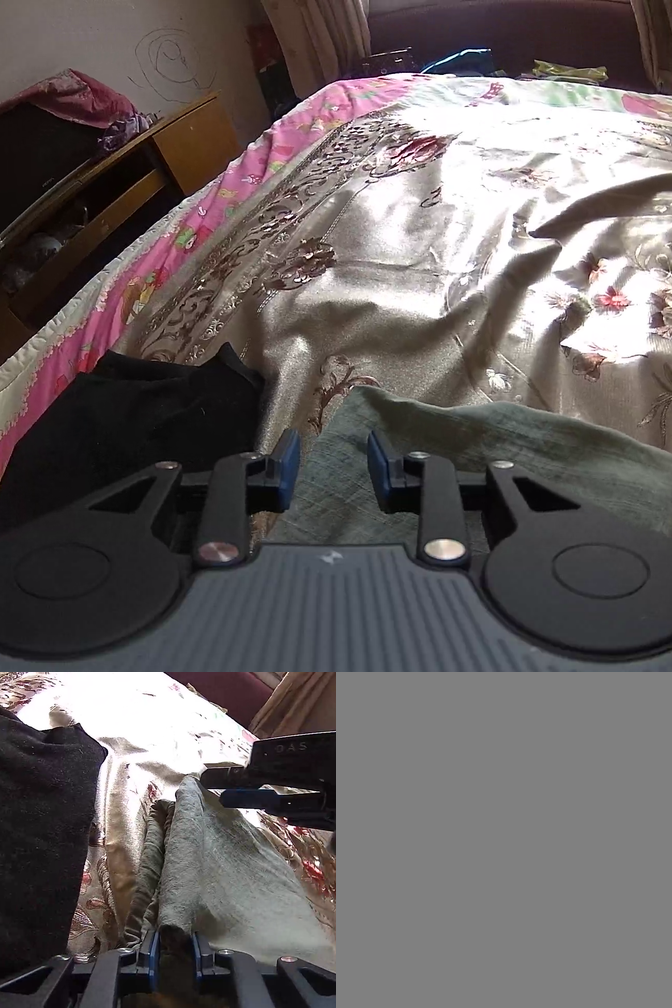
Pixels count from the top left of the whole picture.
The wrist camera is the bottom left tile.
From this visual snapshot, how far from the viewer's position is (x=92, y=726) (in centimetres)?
36.2

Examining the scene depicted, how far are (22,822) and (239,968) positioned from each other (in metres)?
0.160

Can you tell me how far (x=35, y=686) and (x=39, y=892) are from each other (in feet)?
1.231

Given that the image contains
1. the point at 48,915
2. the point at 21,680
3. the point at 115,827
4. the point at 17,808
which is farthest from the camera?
the point at 21,680

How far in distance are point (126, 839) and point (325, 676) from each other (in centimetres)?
237.0

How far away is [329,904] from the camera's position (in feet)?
1.428

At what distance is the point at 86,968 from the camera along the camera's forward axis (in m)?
0.089

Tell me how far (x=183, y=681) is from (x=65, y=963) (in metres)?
2.227

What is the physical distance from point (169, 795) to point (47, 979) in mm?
301

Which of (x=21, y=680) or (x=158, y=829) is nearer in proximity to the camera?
(x=158, y=829)

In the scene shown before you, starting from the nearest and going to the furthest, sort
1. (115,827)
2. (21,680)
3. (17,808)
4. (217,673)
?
(17,808), (115,827), (21,680), (217,673)

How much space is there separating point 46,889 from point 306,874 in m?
0.422

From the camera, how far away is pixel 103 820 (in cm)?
26.2

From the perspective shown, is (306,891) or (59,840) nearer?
(59,840)

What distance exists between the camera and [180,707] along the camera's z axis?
0.790 metres

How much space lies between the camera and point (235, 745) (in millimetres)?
817

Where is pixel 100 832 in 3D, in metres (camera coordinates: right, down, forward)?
(-0.059, -0.008, 0.252)

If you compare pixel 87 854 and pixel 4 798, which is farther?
pixel 87 854

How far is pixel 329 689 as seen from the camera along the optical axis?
186.9 centimetres

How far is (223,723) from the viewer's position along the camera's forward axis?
38.52 inches

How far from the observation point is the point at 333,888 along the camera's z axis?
51.1 cm

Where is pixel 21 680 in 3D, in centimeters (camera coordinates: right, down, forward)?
(-24.1, -26.9, 38.4)

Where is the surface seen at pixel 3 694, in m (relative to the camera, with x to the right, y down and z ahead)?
(-0.227, -0.207, 0.321)
